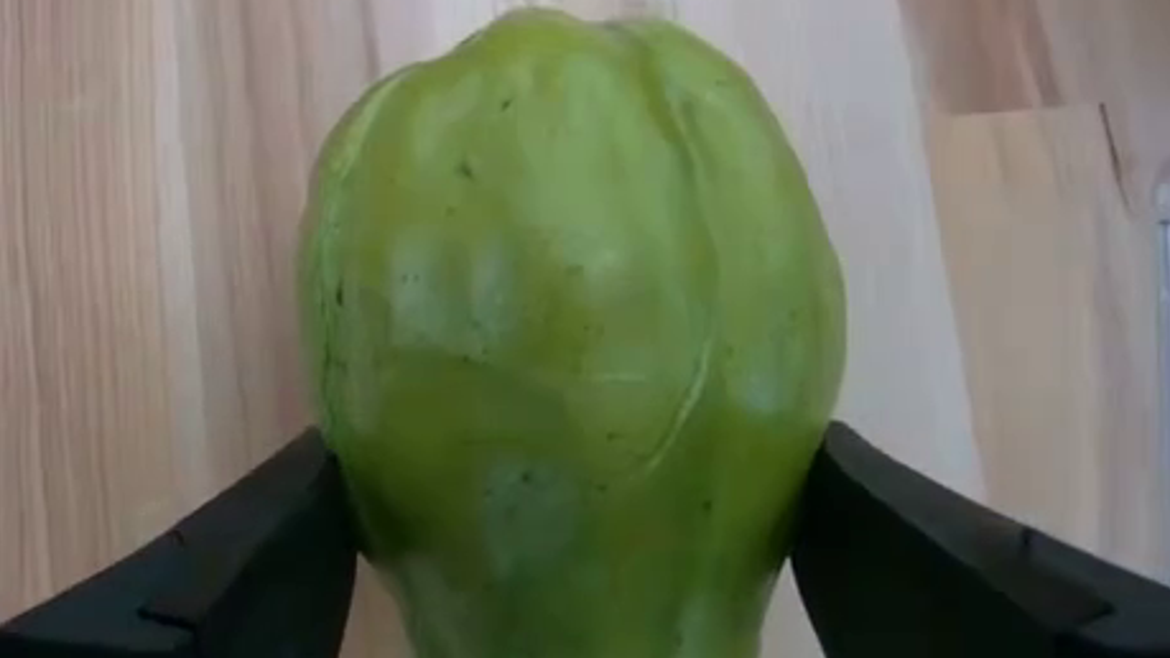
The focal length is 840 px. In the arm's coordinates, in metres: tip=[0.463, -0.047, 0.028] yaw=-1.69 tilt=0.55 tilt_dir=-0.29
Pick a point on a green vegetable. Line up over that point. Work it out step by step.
Green vegetable: at (572, 343)
Going straight down, the gripper lands at: (573, 467)
Offset right in the image ≈ -0.005 m
Offset up in the image ≈ 0.011 m
Image right, in the arm's axes = (cos(yaw), sin(yaw)) = (cos(-1.69), sin(-1.69)) = (-0.119, -0.993)
Image up, in the arm's axes = (-sin(yaw), cos(yaw)) = (0.993, -0.119)
Move = offset right × image right + offset up × image up = -0.005 × (-0.119, -0.993) + 0.011 × (0.993, -0.119) = (0.012, 0.004) m
Target = tip + move = (0.463, -0.047) + (0.012, 0.004) = (0.475, -0.043) m
Length of the move = √(0.012² + 0.004²) = 0.013 m
Already lined up (within 0.02 m)? 0.013 < 0.02, so yes
